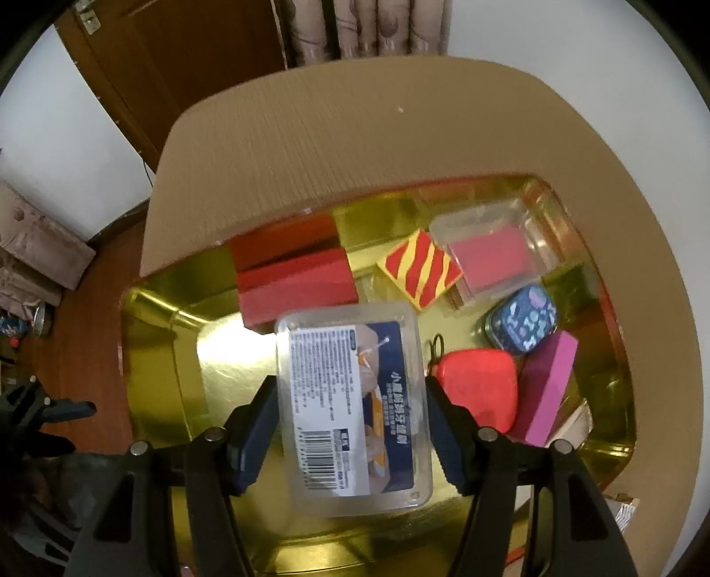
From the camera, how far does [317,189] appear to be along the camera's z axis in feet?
0.551

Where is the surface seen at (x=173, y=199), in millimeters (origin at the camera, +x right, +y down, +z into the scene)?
(-146, -86, 176)

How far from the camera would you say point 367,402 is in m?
0.097

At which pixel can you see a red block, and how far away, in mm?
(297, 284), 147 mm

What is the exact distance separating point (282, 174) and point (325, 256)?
78 mm

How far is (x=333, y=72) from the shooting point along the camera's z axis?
0.223 meters

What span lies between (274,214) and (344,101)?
14.0 cm

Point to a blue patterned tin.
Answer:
[524,321]

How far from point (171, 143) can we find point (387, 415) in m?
0.312

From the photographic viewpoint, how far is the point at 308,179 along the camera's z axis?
0.562 feet

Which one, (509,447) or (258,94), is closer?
(509,447)

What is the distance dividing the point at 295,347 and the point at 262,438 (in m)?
0.038

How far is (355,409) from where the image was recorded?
97 millimetres

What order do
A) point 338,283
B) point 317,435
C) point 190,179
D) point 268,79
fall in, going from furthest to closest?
point 268,79, point 190,179, point 338,283, point 317,435

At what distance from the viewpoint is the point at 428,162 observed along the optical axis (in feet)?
0.574

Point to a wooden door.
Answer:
[177, 66]

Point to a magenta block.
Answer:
(548, 386)

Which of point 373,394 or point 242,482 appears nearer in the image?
point 242,482

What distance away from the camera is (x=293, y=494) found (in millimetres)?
88

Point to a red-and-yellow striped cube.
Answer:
(420, 268)

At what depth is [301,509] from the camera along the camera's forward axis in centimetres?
8.6

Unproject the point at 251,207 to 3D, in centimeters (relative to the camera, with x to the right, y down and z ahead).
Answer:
(-6.8, -6.6, 16.6)

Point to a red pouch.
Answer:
(477, 384)
